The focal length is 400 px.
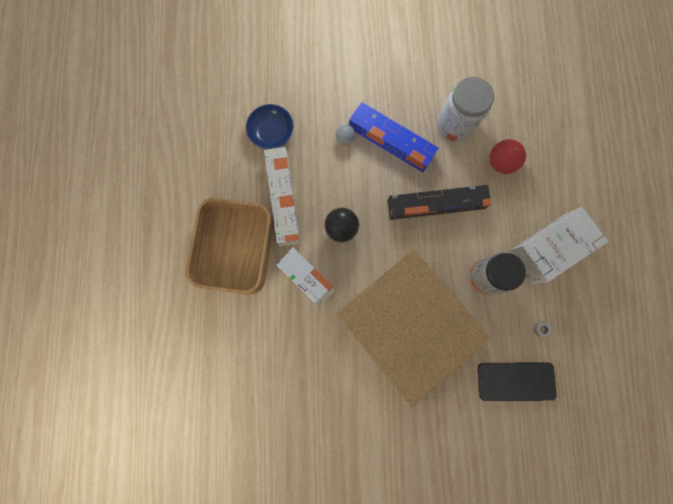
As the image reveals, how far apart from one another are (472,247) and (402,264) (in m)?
0.15

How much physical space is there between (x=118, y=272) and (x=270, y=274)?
29.8 centimetres

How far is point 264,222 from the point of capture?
0.80m

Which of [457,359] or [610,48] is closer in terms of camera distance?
[457,359]

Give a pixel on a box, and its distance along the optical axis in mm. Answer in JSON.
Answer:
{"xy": [559, 246], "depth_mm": 728}

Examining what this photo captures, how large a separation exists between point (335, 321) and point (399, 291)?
13.4cm

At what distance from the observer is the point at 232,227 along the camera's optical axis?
794mm

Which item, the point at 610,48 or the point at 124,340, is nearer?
the point at 124,340

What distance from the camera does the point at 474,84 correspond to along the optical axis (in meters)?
0.72

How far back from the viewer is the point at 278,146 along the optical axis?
2.611 feet

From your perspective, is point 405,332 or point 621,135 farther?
point 621,135

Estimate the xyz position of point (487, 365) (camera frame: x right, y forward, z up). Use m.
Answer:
(0.280, 0.747, -0.212)

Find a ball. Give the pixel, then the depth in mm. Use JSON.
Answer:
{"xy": [345, 134], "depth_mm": 785}

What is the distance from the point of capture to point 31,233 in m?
0.80

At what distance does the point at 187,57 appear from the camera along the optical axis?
0.85 m

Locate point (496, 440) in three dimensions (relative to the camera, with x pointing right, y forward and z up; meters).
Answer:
(0.293, 0.735, -0.345)

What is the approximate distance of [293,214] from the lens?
0.76m

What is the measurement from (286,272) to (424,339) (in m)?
0.29

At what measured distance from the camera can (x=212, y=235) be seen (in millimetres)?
792
